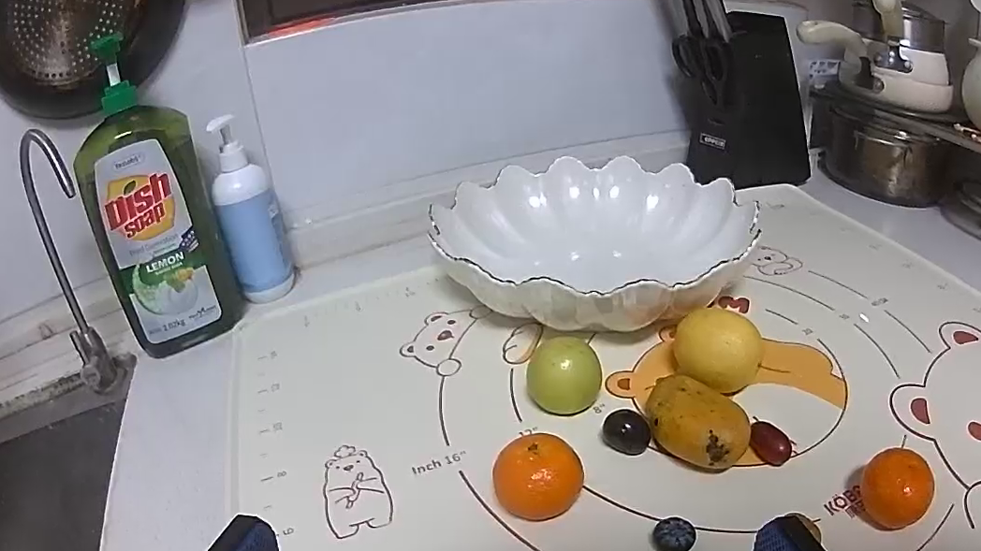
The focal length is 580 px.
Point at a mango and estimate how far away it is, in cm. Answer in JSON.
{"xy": [696, 423], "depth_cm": 30.4}
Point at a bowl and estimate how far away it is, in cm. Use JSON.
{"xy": [571, 245], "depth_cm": 55.7}
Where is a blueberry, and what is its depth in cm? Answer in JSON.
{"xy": [675, 537], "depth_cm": 27.0}
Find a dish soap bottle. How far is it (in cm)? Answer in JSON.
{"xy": [139, 182], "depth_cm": 38.5}
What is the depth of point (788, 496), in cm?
29.5
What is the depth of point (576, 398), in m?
0.35
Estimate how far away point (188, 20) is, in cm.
41.5
